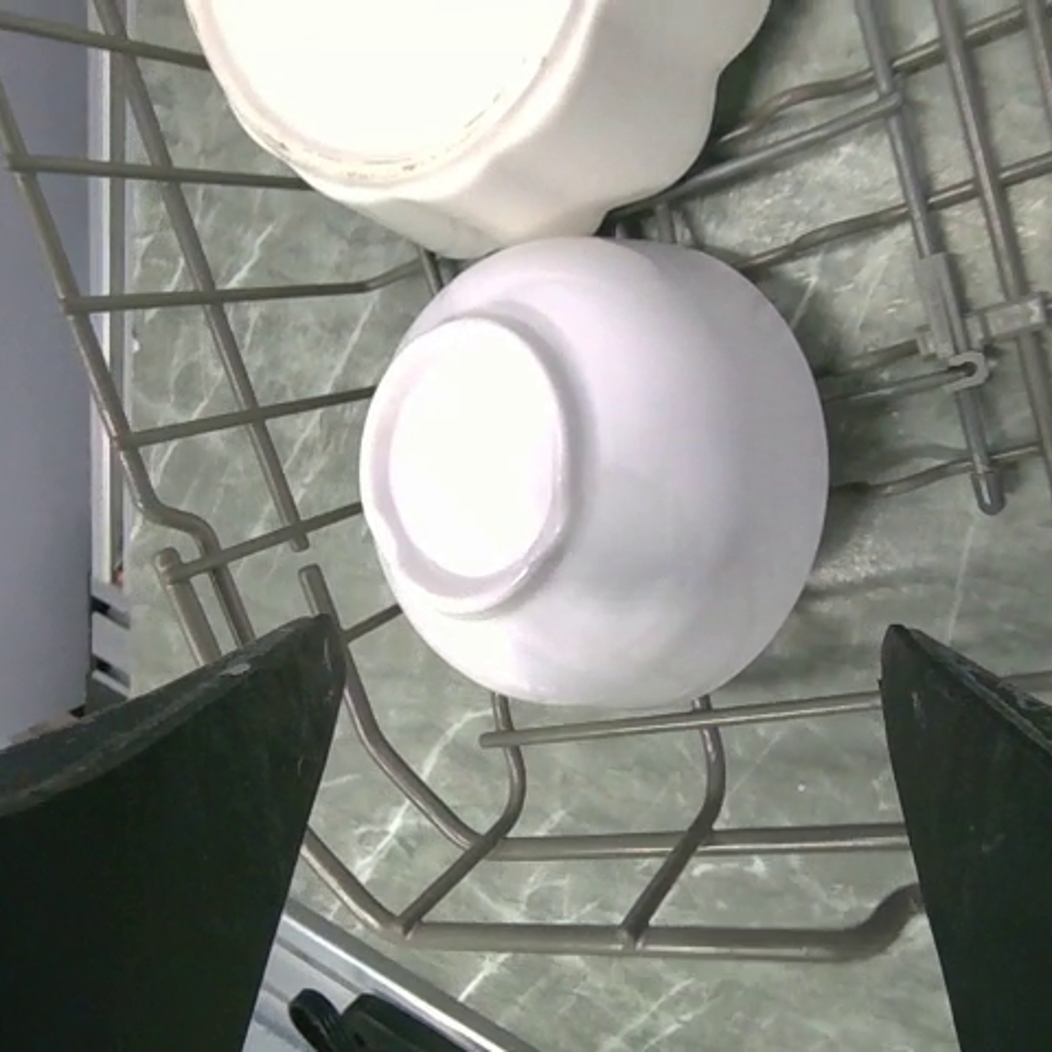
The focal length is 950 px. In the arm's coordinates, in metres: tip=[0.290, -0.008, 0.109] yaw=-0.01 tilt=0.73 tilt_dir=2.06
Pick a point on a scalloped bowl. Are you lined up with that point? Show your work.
Scalloped bowl: at (470, 90)
Going straight down, the gripper lands at: (678, 590)
Offset right in the image ≈ -0.050 m
Offset up in the image ≈ 0.091 m
Image right, in the arm's axes = (cos(yaw), sin(yaw)) = (cos(-0.01), sin(-0.01)) = (1.000, -0.010)
Image up, in the arm's axes = (-sin(yaw), cos(yaw)) = (0.010, 1.000)
Move = offset right × image right + offset up × image up = -0.050 × (1.000, -0.010) + 0.091 × (0.010, 1.000) = (-0.049, 0.091) m
New position = tip + move = (0.290, -0.008) + (-0.049, 0.091) = (0.241, 0.083) m
Length of the move = √((-0.049)² + 0.091²) = 0.103 m
Lined up (within 0.02 m)? 0.103 ≥ 0.02, so no
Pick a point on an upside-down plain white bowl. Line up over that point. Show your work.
Upside-down plain white bowl: at (599, 470)
Going straight down, the gripper lands at: (678, 590)
Offset right in the image ≈ -0.012 m
Offset up in the image ≈ 0.023 m
Image right, in the arm's axes = (cos(yaw), sin(yaw)) = (cos(-0.01), sin(-0.01)) = (1.000, -0.010)
Image up, in the arm's axes = (-sin(yaw), cos(yaw)) = (0.010, 1.000)
Move = offset right × image right + offset up × image up = -0.012 × (1.000, -0.010) + 0.023 × (0.010, 1.000) = (-0.012, 0.023) m
New position = tip + move = (0.290, -0.008) + (-0.012, 0.023) = (0.278, 0.015) m
Length of the move = √((-0.012)² + 0.023²) = 0.026 m
Lined up before the move (within 0.02 m)? 0.026 ≥ 0.02, so no
